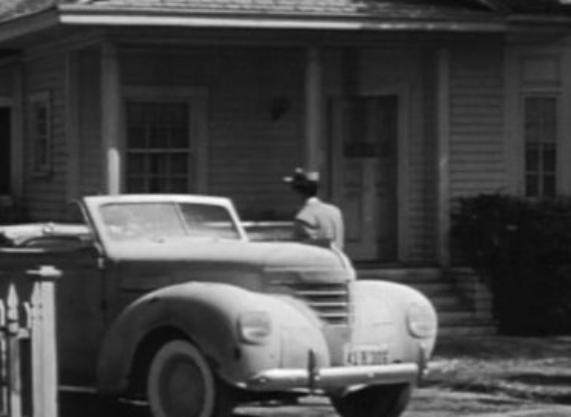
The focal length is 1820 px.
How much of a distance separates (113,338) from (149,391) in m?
0.50

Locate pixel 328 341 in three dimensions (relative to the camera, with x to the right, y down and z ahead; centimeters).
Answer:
(29, 91, 1241)

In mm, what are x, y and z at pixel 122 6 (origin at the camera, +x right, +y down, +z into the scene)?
(-1844, -2284, 20512)

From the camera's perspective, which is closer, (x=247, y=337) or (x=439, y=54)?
(x=247, y=337)

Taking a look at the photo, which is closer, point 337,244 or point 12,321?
point 12,321

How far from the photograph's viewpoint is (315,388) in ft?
39.5

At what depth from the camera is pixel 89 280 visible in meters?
13.6

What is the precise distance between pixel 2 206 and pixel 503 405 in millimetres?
11843

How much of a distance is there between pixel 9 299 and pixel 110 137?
930 centimetres

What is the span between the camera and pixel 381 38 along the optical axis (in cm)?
2262

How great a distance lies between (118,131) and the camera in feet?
71.2

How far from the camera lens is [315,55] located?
22077mm

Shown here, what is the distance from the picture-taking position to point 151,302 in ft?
41.4

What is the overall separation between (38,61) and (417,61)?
5145 millimetres

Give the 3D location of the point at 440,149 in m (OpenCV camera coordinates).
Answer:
(1.93, -0.73, 22.69)

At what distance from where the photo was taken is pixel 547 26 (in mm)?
22832

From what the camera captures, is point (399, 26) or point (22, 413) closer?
point (22, 413)

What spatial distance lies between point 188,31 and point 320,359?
31.9ft

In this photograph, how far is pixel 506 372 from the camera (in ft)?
55.9

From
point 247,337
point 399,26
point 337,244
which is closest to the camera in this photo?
point 247,337

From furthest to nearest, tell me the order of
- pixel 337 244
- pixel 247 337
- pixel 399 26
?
pixel 399 26, pixel 337 244, pixel 247 337

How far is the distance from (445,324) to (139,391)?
9005mm

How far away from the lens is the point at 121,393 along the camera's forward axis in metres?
12.9
